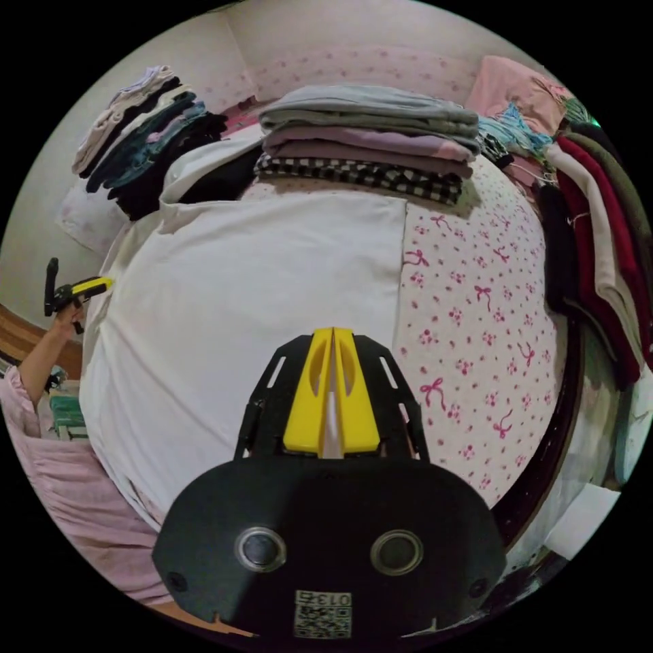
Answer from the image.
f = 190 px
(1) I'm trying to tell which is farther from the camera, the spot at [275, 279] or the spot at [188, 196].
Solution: The spot at [188, 196] is further.
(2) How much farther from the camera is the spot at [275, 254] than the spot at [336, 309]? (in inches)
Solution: Estimated 1.5 in.
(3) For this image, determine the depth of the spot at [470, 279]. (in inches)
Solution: Around 8.6 in.
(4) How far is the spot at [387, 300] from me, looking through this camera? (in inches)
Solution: Close to 8.9 in.
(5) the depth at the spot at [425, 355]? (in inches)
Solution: The depth is 8.0 in.
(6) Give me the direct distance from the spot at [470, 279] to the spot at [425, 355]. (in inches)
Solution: 5.3 in or so.
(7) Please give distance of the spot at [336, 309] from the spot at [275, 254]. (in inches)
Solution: That's roughly 5.2 in.
